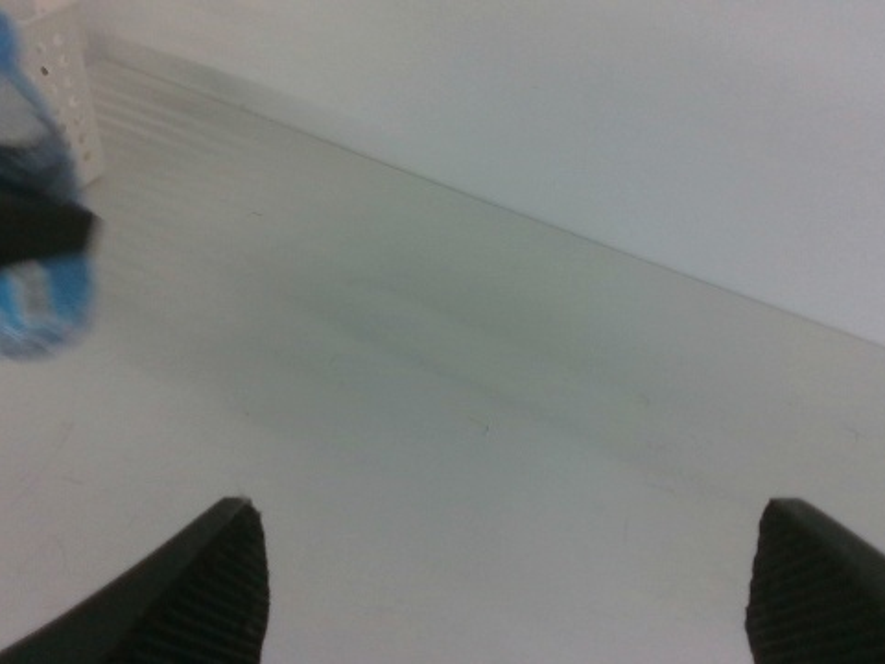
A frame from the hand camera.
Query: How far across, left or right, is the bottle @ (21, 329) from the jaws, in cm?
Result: left by 20.6
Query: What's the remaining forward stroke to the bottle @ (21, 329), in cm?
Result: 24.8
